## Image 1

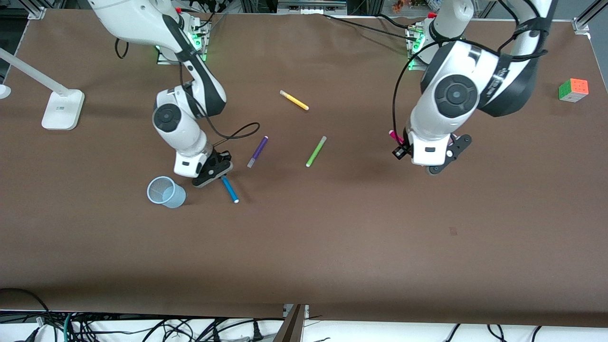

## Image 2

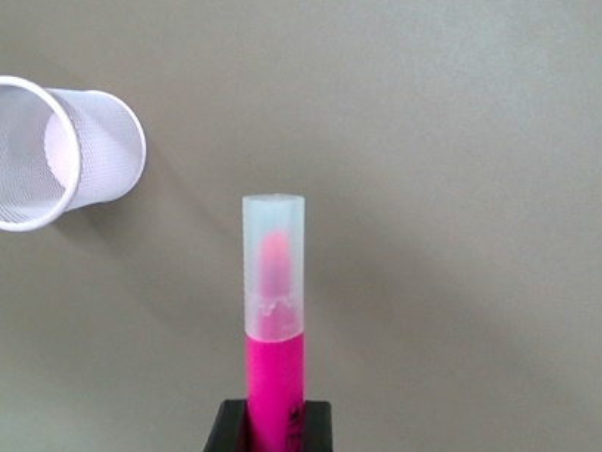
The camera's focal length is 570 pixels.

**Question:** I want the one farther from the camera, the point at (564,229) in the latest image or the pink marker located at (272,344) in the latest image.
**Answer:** the point at (564,229) in the latest image

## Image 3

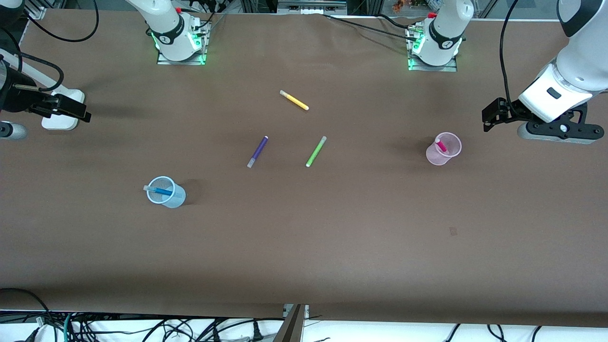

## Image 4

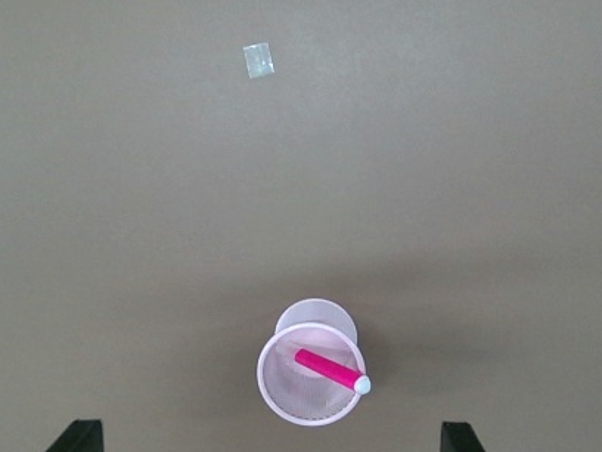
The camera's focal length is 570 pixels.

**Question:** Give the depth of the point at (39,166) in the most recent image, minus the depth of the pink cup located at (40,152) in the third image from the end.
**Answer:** 14.7 cm

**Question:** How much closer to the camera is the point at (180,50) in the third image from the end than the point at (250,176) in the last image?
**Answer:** 15.7 cm

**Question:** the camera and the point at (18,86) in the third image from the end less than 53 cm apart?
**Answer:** yes

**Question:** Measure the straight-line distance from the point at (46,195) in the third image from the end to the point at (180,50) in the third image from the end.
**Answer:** about 13.8 cm

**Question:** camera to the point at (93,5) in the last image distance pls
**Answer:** about 54.4 cm

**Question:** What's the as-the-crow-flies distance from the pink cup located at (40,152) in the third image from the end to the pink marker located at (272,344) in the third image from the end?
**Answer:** about 34.4 cm

